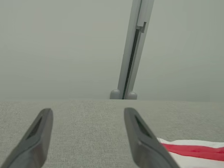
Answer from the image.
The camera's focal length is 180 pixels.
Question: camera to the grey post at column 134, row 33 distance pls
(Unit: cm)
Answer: Looks like 67.5 centimetres.

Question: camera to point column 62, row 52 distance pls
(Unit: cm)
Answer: Looks like 64.8 centimetres.

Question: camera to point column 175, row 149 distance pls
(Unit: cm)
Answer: Looks like 26.2 centimetres.

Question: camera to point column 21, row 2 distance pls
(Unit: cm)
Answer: Looks like 55.6 centimetres.

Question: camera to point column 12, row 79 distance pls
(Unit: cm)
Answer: Looks like 64.9 centimetres.

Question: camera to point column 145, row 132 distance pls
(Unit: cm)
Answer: Looks like 8.8 centimetres.

